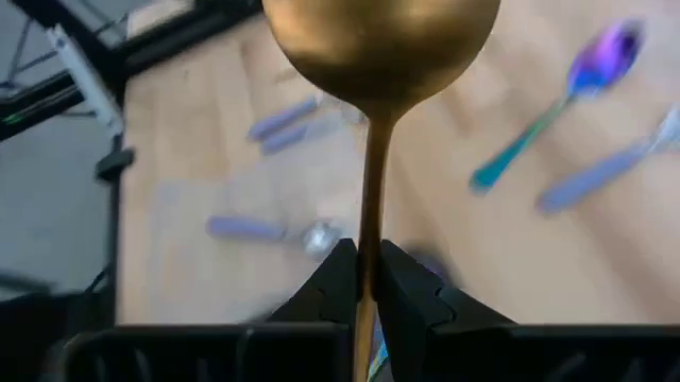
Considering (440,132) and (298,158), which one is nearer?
(440,132)

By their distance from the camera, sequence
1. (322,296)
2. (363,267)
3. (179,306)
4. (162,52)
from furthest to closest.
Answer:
(162,52)
(179,306)
(363,267)
(322,296)

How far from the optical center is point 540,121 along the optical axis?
1.065 feet

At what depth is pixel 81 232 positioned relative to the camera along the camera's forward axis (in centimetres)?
42.7

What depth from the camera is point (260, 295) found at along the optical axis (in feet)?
1.07

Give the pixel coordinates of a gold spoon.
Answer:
[378, 42]

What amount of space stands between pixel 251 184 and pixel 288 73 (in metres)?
0.16

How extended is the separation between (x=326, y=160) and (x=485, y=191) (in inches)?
6.33

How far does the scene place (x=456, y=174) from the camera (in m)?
0.33

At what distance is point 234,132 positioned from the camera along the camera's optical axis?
0.43 m

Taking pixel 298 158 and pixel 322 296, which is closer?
pixel 322 296

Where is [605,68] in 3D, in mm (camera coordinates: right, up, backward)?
(240, 112, -306)

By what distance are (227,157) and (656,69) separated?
0.44 meters

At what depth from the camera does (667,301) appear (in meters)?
0.24

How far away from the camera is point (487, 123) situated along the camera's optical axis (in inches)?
13.37

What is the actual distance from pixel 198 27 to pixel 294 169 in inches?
12.63

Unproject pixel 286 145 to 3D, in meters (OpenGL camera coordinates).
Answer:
(-0.059, 0.055, -0.397)

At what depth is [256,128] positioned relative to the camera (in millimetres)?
420
